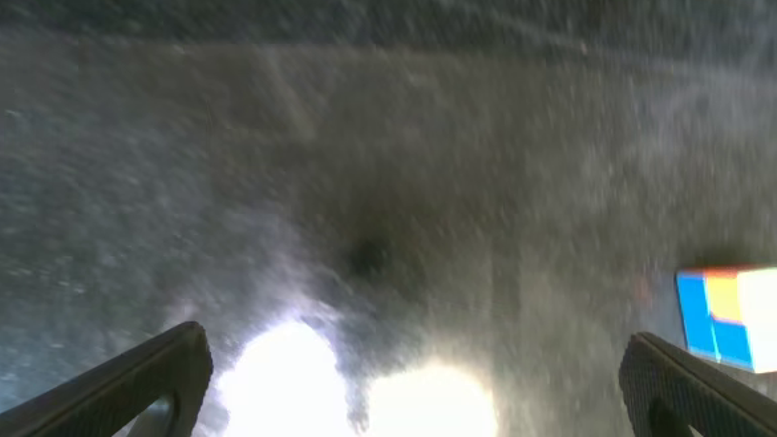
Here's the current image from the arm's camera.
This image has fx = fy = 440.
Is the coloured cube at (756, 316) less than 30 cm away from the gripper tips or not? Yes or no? yes
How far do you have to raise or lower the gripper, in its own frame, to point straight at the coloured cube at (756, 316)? 9.1 cm down
